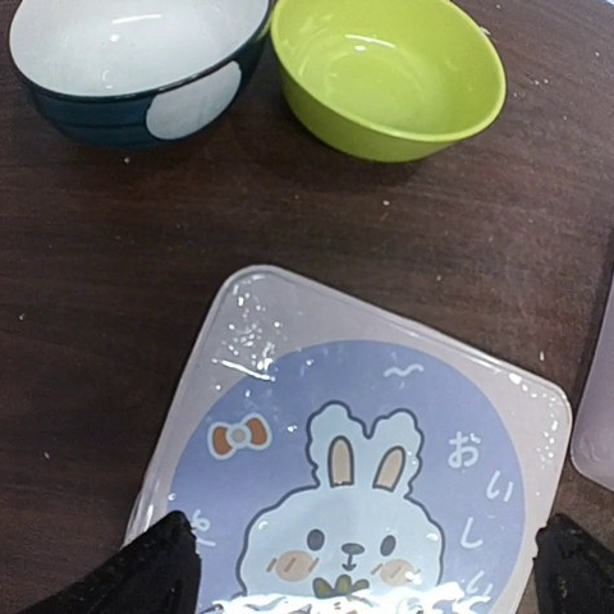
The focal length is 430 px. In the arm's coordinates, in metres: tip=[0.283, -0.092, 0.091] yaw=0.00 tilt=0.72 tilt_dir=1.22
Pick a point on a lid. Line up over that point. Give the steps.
Lid: at (358, 463)
Where the gripper would land: (313, 494)
Offset right in the image ≈ 0.019 m
Offset up in the image ≈ 0.013 m
Image right, in the arm's axes = (cos(yaw), sin(yaw)) = (cos(0.00), sin(0.00)) = (1.000, 0.000)
Image up, in the arm's axes = (-sin(yaw), cos(yaw)) = (0.000, 1.000)
Move = offset right × image right + offset up × image up = 0.019 × (1.000, 0.000) + 0.013 × (0.000, 1.000) = (0.019, 0.013) m
New position = tip + move = (0.283, -0.092) + (0.019, 0.013) = (0.302, -0.079) m
Length of the move = √(0.019² + 0.013²) = 0.023 m
Already lined up (within 0.02 m)? 0.023 ≥ 0.02, so no
